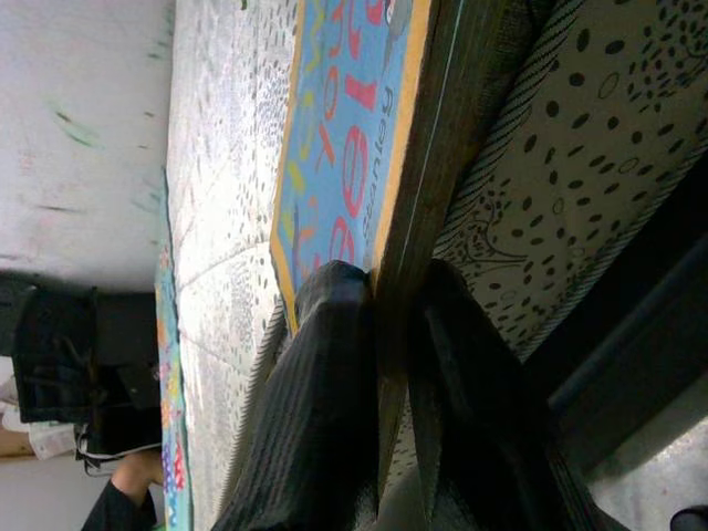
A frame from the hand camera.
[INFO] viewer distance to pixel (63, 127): 117 centimetres
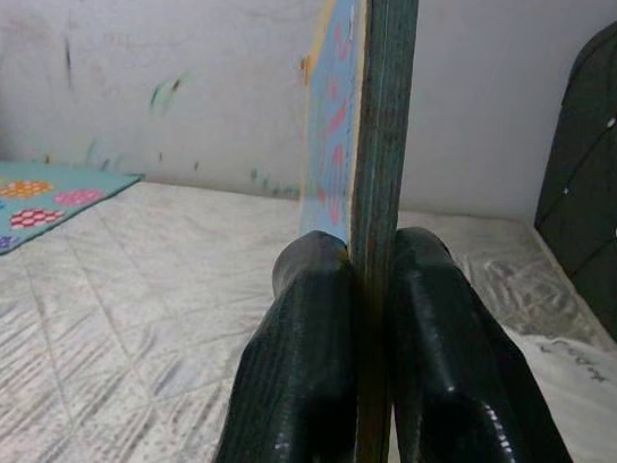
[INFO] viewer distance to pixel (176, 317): 83 centimetres
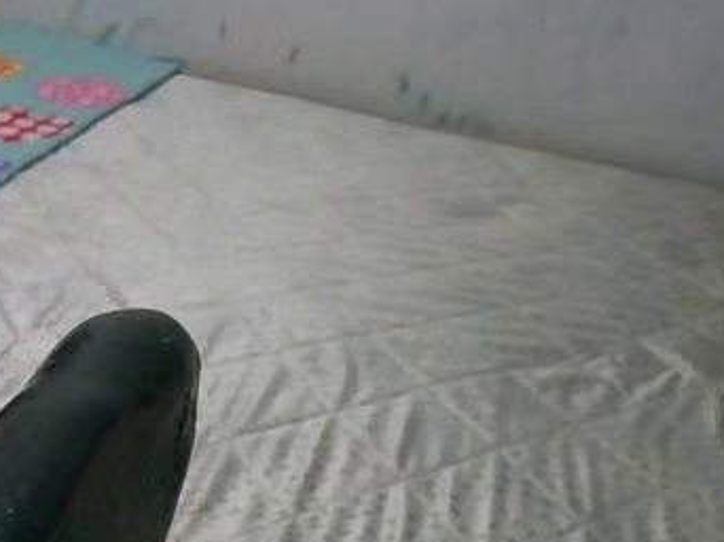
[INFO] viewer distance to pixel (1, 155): 107 centimetres
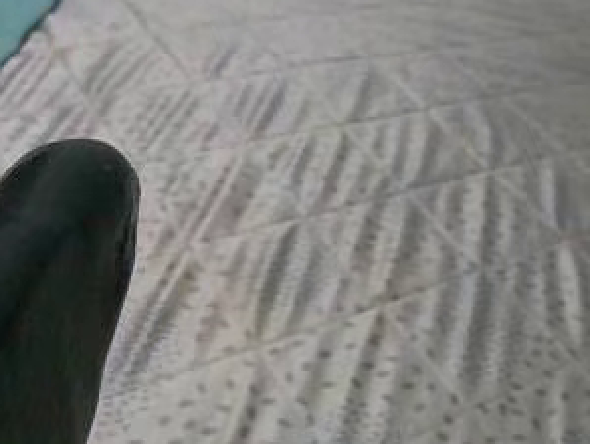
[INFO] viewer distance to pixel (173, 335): 53 centimetres
